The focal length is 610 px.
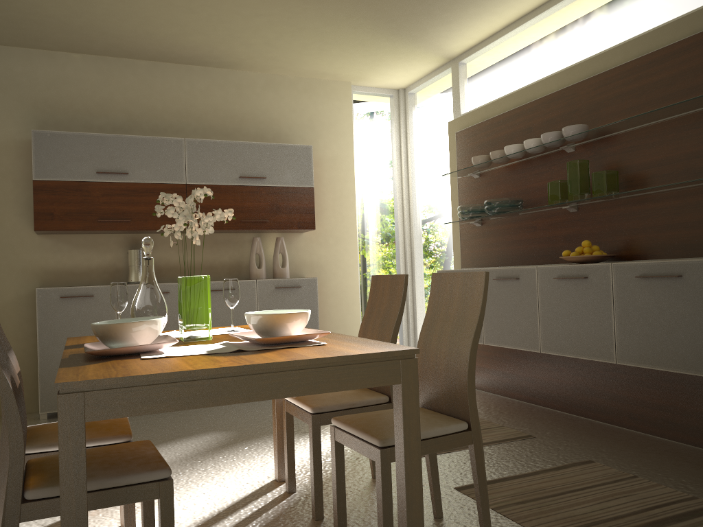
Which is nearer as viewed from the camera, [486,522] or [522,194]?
[486,522]

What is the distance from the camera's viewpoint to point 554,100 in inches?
169

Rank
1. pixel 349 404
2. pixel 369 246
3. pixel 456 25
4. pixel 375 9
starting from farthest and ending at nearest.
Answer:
pixel 369 246, pixel 456 25, pixel 375 9, pixel 349 404

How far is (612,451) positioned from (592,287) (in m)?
0.92

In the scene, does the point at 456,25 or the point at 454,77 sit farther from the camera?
the point at 454,77

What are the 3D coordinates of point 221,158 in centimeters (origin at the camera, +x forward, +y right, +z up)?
(530, -113, 92)

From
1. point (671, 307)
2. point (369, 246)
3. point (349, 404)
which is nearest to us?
point (349, 404)

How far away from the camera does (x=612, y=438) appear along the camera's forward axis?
3589 millimetres

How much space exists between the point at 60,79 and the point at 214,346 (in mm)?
4064

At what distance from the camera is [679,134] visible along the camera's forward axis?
3398 mm

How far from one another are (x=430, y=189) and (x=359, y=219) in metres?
0.80

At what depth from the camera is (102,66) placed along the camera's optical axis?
5250 mm

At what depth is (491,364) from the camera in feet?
16.5

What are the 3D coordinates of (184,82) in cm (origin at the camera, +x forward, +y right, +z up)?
(553, -152, 164)

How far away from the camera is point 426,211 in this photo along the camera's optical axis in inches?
244

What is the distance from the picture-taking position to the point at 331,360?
1.74 metres

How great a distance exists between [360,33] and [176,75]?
175cm

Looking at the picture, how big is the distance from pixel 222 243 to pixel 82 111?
1.62 meters

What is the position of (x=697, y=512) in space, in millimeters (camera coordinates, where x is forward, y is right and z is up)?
(2474, 1408, -1011)

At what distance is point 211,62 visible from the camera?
551cm

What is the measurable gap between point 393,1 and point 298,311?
3.06 meters

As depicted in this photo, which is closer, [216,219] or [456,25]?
[216,219]

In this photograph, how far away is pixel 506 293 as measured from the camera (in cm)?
428
